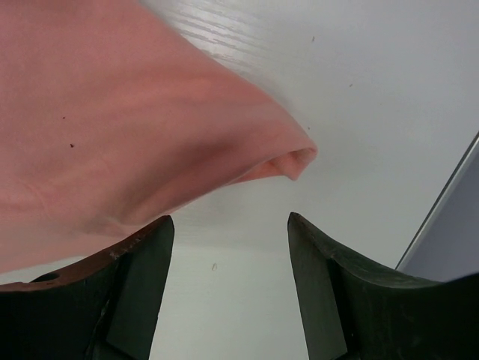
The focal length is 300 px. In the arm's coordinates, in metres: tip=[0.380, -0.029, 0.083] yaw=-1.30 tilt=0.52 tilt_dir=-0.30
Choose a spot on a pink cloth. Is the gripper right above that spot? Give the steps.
Pink cloth: pixel (123, 124)
Going straight down, the gripper lands at: (210, 181)
Gap right in the image: about -0.046 m
Gap up in the image: about 0.041 m
Image right, in the arm's axes = (cos(yaw), sin(yaw)) = (cos(-1.30), sin(-1.30)) = (0.267, -0.964)
Image up, in the arm's axes = (-sin(yaw), cos(yaw)) = (0.964, 0.267)
Move = gap right * image right + gap up * image up = -0.046 * (0.267, -0.964) + 0.041 * (0.964, 0.267) = (0.027, 0.055) m
New position = tip + move = (0.380, -0.029) + (0.027, 0.055) = (0.407, 0.026) m
Distance to move = sqrt(0.027^2 + 0.055^2) = 0.061 m
Lined up (within 0.02 m)? 0.061 >= 0.02, so no
